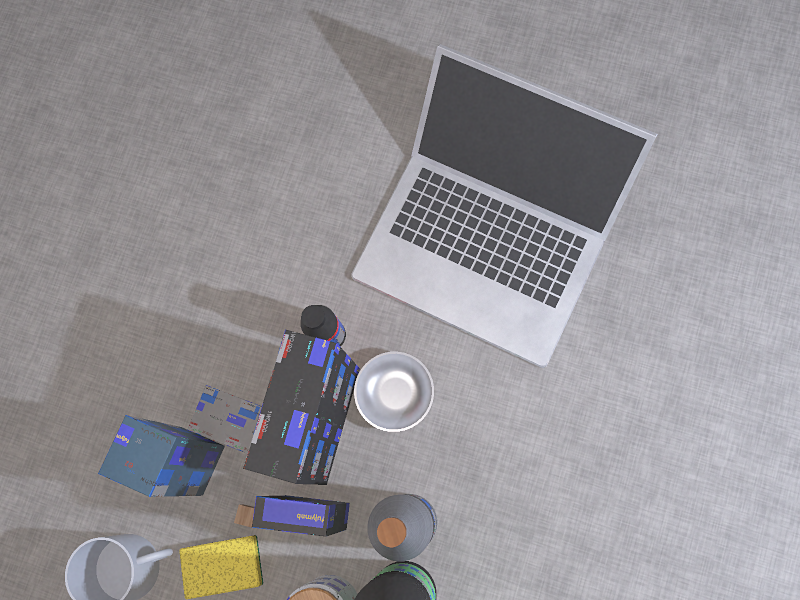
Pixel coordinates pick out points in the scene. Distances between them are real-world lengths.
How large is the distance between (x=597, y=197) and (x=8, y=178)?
0.894 m

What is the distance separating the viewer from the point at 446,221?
4.229 feet

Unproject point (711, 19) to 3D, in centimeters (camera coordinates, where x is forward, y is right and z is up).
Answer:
(133.8, 47.1, 42.5)

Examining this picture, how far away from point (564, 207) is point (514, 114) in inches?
6.18

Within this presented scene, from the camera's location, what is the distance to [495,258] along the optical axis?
1.272 m

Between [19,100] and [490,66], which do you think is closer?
[490,66]

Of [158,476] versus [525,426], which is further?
[525,426]

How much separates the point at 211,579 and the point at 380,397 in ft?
1.100

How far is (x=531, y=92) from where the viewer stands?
3.804 ft

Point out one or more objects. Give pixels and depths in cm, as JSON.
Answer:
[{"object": "box", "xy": [303, 411], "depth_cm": 103.0}]

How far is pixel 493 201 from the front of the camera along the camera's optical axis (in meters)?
1.290

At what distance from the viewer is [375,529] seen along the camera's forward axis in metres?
1.008

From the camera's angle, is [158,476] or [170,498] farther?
[170,498]

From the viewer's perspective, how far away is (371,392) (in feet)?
4.107

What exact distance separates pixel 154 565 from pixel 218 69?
0.746 metres

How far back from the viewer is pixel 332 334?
118.6 cm

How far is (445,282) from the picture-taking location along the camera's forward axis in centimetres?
127.1

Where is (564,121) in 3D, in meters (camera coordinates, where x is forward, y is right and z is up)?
(1.167, 0.217, 0.236)
